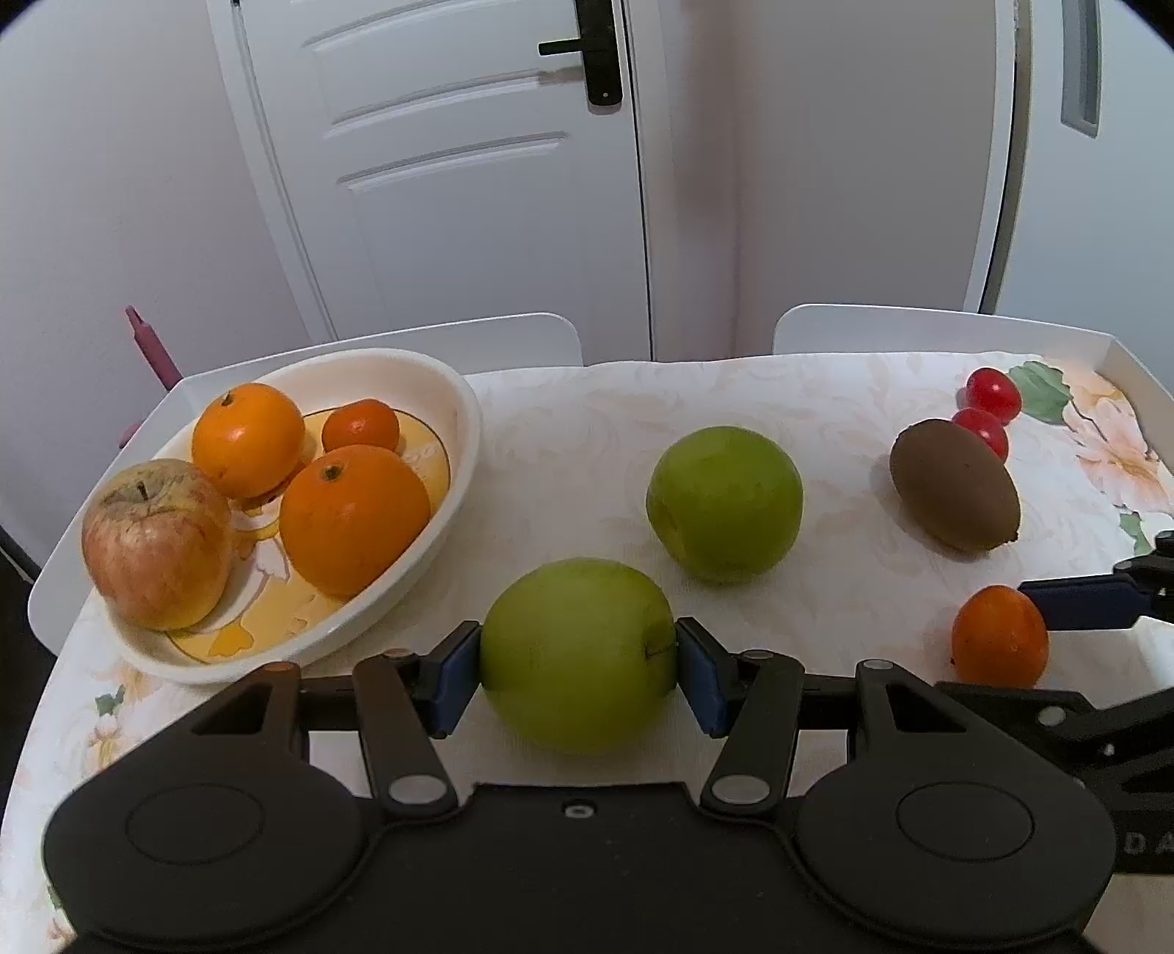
Please say whether the brownish apple near x=156, y=531 appears left or right of the pale floral cloth near x=577, y=442 in the photo.
Left.
Is the pale floral cloth near x=577, y=442 down or up from the green apple near x=580, y=641 as it appears in the image?
Up.
For the brownish apple near x=156, y=531, the stationary target, which direction must the white bowl near x=422, y=385 be moved horizontally in the image?
Left.
The pale floral cloth near x=577, y=442 stays put; to reach it, must the brownish apple near x=156, y=531 move farther from the camera or closer to it?
Farther.
For the white bowl near x=422, y=385 to reach the brownish apple near x=156, y=531, which vertical direction in the image does it need to move?
Down.
relative to the green apple near x=580, y=641, is the brownish apple near x=156, y=531 left or right in the picture?
Left.
Is the pale floral cloth near x=577, y=442 supposed to come closer to the camera or go farther from the camera to get to the green apple near x=580, y=641?
Closer.
Answer farther or closer: relative to the camera, which way must the white bowl near x=422, y=385 move to reach the brownish apple near x=156, y=531?
Closer.
